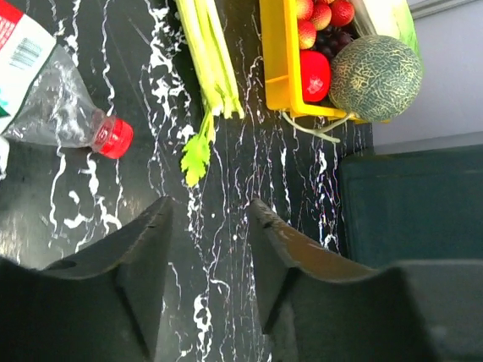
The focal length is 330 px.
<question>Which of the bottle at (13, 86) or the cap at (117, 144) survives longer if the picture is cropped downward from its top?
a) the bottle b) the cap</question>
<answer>b</answer>
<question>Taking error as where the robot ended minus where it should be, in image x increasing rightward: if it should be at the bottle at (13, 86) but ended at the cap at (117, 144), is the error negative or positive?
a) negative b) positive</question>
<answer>b</answer>
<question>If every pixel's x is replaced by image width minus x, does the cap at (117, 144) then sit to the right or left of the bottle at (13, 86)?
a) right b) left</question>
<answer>b</answer>
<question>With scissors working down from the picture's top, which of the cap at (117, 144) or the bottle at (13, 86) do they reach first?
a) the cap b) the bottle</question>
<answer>b</answer>
